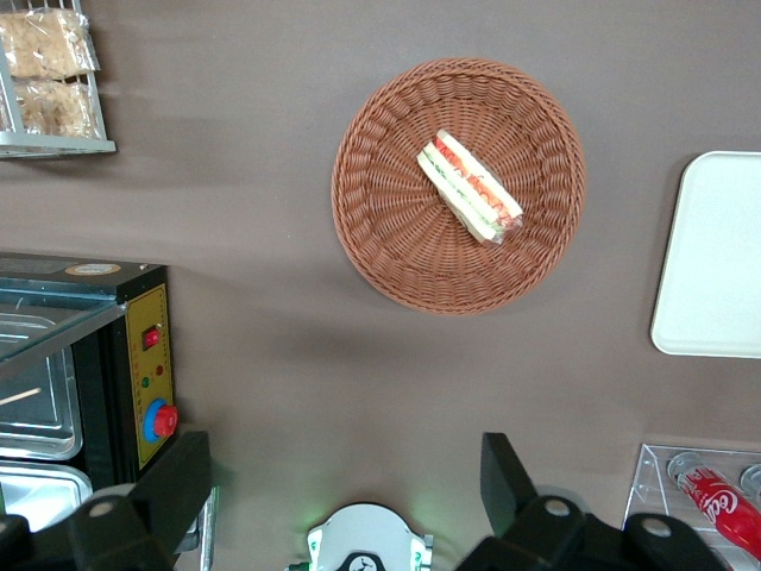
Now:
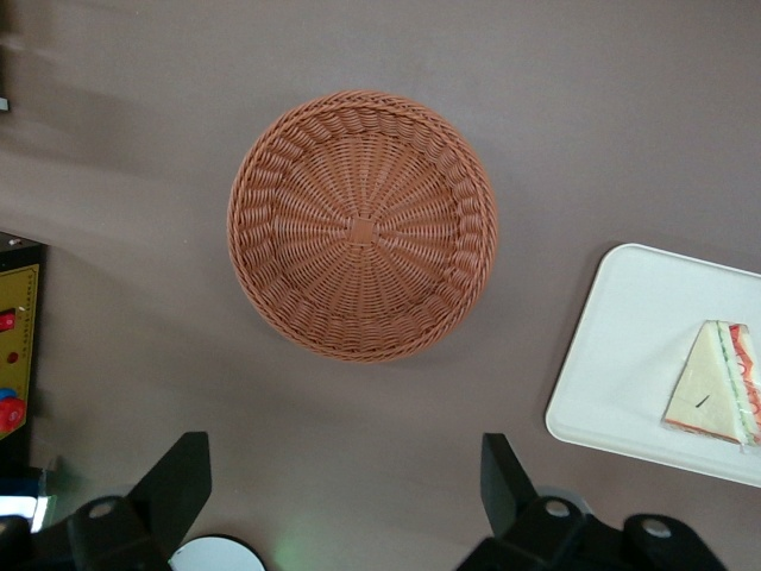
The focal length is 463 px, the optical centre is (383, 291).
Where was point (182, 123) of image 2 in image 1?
[269, 128]
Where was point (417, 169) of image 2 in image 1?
[495, 124]
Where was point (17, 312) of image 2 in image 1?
[157, 328]
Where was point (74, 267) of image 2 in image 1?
[193, 280]
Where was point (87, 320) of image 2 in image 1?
[211, 327]
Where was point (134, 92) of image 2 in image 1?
[222, 109]
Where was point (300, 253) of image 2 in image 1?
[398, 225]
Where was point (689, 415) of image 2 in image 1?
out of view
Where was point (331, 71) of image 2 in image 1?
[398, 51]
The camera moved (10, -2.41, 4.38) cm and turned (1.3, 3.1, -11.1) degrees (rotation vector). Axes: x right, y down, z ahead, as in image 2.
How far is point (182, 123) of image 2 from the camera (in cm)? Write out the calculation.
Same point in image 1: (269, 128)
Lens distortion: small
With the camera's turn undone = (269, 128) rotated by (-1.3, -3.1, 11.1) degrees = (276, 116)
Parallax in x = 276 - 182 = 94 px
Pixels from centre = 276 - 383 = -107 px
Depth = (focal length · move right - pixels from centre · move ahead) / parallax = (463 · 10 - (-107) · 4.38) / 94 = (4630 - (-468.66)) / 94 = 5098.66 / 94 = 54.2 cm
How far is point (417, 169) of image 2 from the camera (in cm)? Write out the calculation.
Same point in image 1: (495, 124)
Lens distortion: small
With the camera's turn undone = (495, 124) rotated by (-1.3, -3.1, 11.1) degrees = (497, 160)
Parallax in x = 497 - 417 = 80 px
Pixels from centre = 497 - 383 = 114 px
Depth = (focal length · move right - pixels from centre · move ahead) / parallax = (463 · 10 - 114 · 4.38) / 80 = (4630 - 499.32) / 80 = 4130.68 / 80 = 51.6 cm
